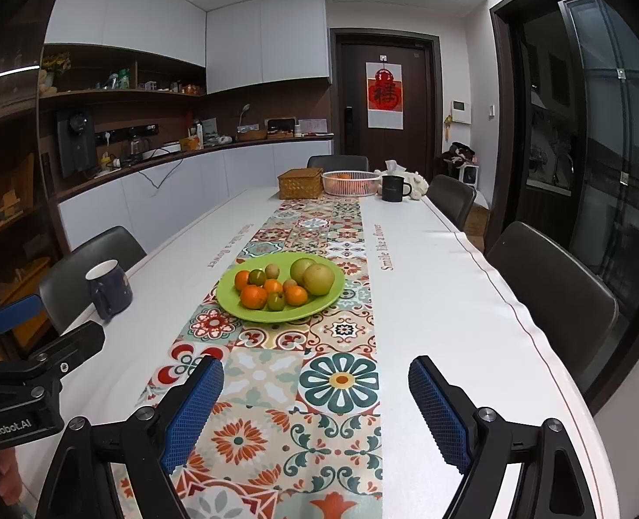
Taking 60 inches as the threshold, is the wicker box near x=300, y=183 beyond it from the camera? no
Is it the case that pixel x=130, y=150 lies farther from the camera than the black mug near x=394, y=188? yes
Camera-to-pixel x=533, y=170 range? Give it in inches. 63.9 inches
